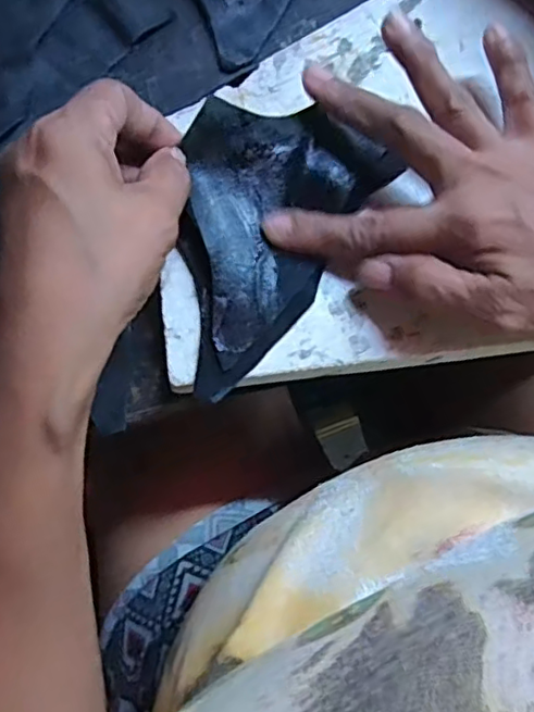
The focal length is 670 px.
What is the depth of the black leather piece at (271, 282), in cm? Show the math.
Endpoints: (372, 141), (195, 397)
True span ≈ 13.8 cm
Span in the image = √((372 − 195)² + (397 − 141)²) = 311 px
Depth = focal length × true span / span in the image = 670 × 13.8 / 311 = 29.7 cm
